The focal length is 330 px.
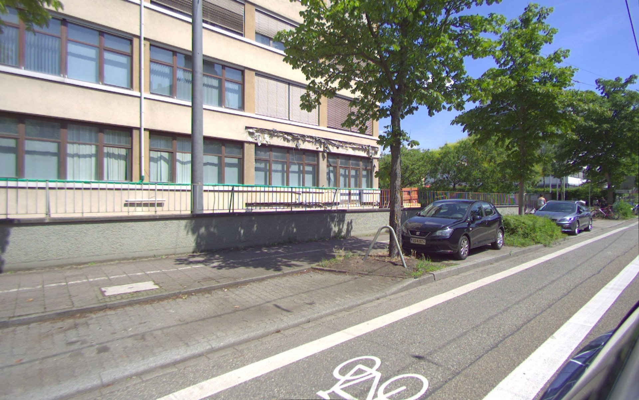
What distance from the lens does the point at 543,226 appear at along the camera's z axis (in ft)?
38.1

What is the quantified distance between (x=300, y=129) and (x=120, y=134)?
10.5m

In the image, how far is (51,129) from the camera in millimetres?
13980

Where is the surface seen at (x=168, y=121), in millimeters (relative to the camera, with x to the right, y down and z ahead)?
(-7331, -3575, 16506)

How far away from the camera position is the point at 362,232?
1246 centimetres

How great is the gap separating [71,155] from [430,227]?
49.6ft

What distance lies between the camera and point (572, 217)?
46.6 ft

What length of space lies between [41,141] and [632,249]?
2129 cm

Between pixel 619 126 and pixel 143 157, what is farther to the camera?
pixel 619 126

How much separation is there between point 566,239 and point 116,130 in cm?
1959

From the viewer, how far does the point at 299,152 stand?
891 inches

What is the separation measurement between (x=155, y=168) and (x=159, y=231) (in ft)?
33.2

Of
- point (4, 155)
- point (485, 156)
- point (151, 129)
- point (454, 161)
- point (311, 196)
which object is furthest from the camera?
point (485, 156)

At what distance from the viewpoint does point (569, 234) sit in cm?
1333

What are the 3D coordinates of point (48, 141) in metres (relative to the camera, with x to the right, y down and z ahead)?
(-11.20, -2.20, 13.86)

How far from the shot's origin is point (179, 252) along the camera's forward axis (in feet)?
26.6

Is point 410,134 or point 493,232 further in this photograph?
point 493,232

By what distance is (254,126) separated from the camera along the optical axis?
1965cm

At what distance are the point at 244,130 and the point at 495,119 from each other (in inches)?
507

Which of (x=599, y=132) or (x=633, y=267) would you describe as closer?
(x=633, y=267)

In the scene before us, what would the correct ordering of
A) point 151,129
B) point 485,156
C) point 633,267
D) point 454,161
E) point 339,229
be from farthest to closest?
point 485,156 → point 454,161 → point 151,129 → point 339,229 → point 633,267

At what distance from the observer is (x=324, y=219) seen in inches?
442

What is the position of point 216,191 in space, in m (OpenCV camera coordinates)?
(-5.42, -0.25, 18.16)
